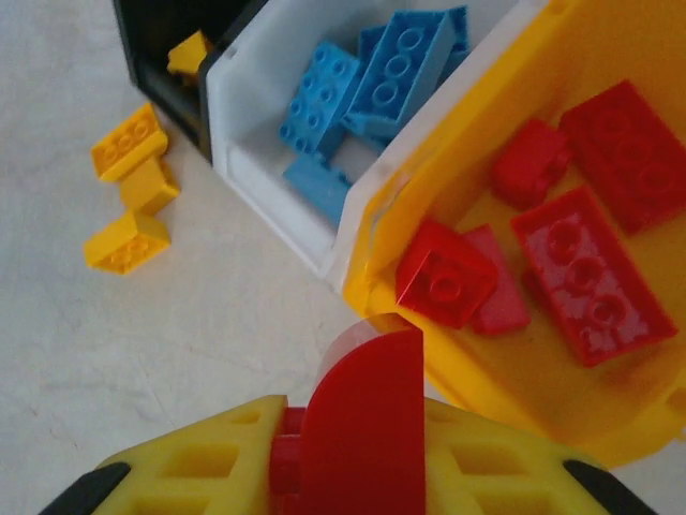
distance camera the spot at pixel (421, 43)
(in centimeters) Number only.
21.0
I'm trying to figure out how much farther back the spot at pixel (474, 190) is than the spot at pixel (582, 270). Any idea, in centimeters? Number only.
4.7
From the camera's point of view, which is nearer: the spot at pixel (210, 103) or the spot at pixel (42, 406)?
spot at pixel (210, 103)
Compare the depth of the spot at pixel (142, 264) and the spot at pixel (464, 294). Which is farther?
spot at pixel (142, 264)
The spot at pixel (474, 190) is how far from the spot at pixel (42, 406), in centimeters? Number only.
34.2
